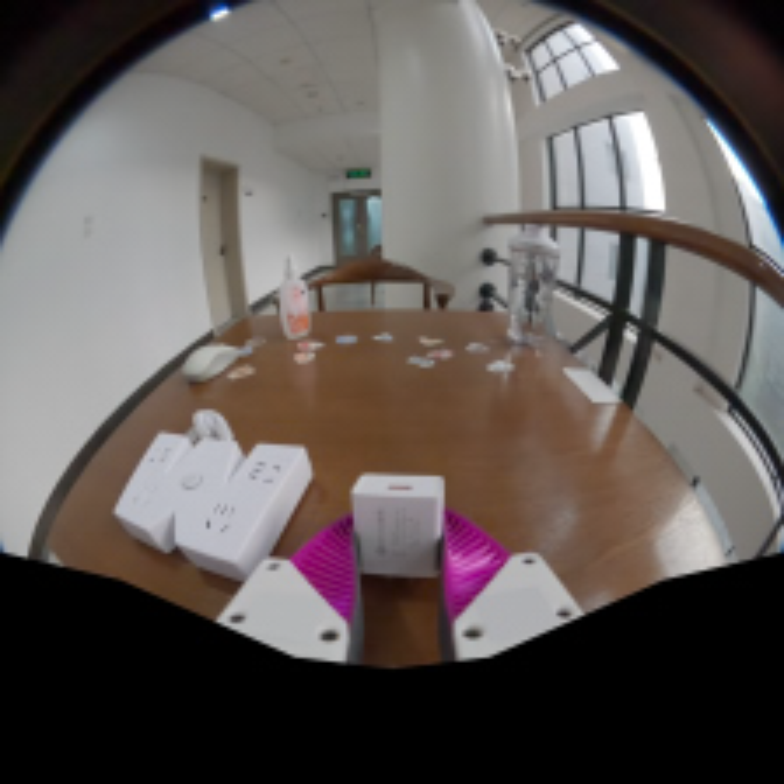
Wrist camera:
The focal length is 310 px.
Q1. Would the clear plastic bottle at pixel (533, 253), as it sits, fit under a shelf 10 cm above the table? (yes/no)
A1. no

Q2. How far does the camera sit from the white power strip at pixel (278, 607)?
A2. approximately 7 cm

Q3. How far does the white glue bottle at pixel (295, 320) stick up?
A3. approximately 12 cm

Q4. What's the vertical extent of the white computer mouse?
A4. approximately 4 cm

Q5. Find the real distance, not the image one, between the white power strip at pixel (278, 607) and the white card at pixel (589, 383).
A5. approximately 45 cm

